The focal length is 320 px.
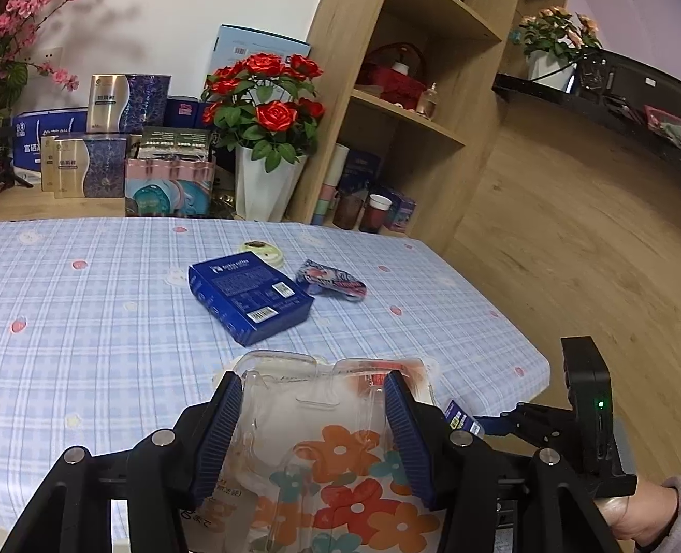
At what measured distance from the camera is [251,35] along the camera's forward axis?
0.68 metres

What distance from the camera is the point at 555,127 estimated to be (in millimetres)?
695

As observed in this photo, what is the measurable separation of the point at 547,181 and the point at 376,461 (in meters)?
0.93

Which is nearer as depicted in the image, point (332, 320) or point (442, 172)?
point (332, 320)

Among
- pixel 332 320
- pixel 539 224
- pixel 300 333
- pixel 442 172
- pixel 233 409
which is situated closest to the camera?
pixel 233 409

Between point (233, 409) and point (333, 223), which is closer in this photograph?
point (233, 409)

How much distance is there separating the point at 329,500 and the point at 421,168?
3.473 feet

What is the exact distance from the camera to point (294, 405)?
4.80 inches

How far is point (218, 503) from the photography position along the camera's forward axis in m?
0.09

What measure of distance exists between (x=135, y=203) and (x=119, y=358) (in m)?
0.42

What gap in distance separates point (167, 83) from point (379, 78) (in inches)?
24.00

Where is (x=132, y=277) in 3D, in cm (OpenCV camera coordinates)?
(-31.7, -0.2, 41.6)

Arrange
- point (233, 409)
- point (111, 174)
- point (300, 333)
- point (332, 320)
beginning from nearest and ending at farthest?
point (233, 409) → point (300, 333) → point (332, 320) → point (111, 174)

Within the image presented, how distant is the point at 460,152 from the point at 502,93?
0.854 feet

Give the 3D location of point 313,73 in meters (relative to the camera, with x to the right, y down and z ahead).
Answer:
(-0.049, -0.456, 0.608)

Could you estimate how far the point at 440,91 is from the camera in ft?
2.97

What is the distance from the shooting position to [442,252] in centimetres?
107.5

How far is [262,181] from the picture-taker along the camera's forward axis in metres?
0.70

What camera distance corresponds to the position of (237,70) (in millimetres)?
571

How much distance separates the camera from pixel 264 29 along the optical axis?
0.74 m

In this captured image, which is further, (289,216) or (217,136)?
(289,216)

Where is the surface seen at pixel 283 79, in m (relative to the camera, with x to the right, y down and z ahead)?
(-0.106, -0.403, 0.552)

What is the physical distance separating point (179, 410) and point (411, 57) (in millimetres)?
1158
